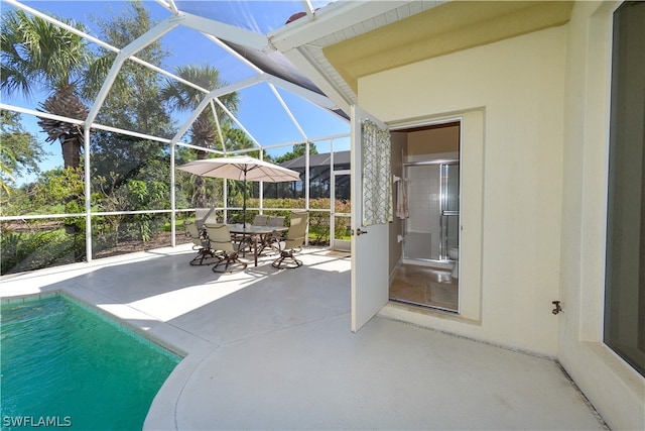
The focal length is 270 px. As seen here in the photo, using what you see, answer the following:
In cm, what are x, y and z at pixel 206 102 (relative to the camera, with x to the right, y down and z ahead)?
(-311, -302, 710)

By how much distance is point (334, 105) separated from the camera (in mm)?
5992

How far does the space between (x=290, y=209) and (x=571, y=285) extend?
24.1ft

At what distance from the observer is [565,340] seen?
90.5 inches

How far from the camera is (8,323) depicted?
3393 mm

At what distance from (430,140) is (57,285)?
7.95 metres

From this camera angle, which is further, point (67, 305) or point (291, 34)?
point (67, 305)

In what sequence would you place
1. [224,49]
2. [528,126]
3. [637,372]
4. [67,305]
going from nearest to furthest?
[637,372] → [528,126] → [67,305] → [224,49]

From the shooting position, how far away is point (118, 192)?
7.17 m

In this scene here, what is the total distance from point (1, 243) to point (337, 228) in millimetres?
7517

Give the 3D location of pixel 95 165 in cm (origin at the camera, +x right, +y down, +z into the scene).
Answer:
(-579, -128, 676)

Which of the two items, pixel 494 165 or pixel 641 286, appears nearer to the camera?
pixel 641 286

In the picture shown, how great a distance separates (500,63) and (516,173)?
1111mm

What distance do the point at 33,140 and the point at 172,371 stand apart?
6.85m

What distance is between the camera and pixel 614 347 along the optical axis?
1.85m

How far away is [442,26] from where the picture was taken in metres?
2.50

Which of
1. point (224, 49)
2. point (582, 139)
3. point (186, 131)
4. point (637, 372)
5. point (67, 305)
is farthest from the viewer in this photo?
point (186, 131)

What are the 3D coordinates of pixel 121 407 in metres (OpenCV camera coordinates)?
(-1.59, 1.51, 2.10)

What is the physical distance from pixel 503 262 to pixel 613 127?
54.9 inches

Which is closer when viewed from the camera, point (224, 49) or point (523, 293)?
point (523, 293)

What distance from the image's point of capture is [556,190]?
8.06 ft

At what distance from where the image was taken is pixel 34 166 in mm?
5770

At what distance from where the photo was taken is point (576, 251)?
2.12m
